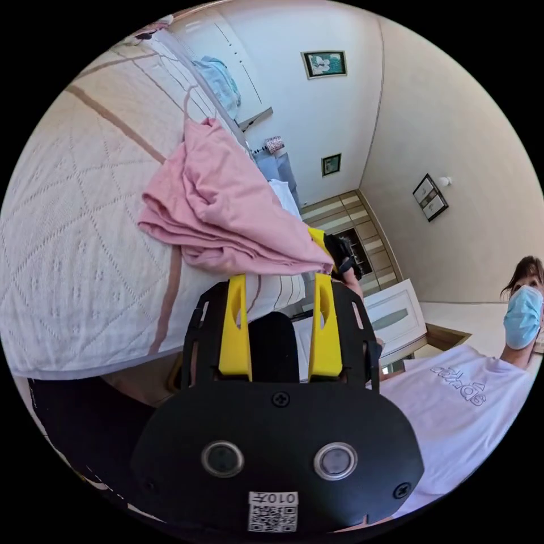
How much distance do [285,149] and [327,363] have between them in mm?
3123

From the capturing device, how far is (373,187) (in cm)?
316.4

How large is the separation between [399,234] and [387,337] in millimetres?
2538

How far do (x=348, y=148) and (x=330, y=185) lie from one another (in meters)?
1.132

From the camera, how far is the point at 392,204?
9.000ft

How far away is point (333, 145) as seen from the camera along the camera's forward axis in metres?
2.307

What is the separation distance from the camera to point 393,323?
6.054 ft

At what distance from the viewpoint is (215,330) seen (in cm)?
7.8

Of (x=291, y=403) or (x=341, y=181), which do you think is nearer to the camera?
(x=291, y=403)

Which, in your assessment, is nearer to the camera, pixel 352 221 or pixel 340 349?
pixel 340 349

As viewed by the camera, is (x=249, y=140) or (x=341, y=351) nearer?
(x=341, y=351)

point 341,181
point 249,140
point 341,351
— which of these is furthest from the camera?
point 341,181

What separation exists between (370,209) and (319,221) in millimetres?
1508

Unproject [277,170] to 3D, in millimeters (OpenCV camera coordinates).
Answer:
(51, -1597, 2068)

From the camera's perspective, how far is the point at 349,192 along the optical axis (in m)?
3.954

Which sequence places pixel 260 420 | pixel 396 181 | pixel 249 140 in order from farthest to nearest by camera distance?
pixel 396 181 → pixel 249 140 → pixel 260 420

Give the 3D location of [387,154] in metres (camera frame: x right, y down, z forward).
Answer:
(2.253, -2.427, 2.088)

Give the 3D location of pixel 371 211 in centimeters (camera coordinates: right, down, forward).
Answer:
(267.7, -181.5, 366.9)

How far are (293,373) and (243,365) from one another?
0.467 meters

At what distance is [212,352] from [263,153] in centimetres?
282.3

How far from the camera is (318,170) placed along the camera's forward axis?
115.63 inches

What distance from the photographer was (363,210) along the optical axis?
12.399 ft

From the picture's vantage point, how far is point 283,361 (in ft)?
1.503
